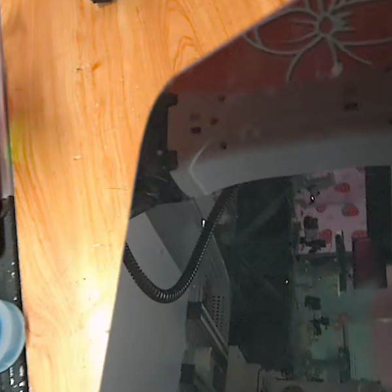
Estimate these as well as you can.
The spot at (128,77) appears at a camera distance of 38 cm.
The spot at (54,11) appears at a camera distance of 42 cm.
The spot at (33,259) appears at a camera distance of 33 cm.
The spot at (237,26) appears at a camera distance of 37 cm.
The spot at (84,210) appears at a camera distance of 34 cm.
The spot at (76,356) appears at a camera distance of 30 cm.
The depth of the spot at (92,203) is 34 cm.
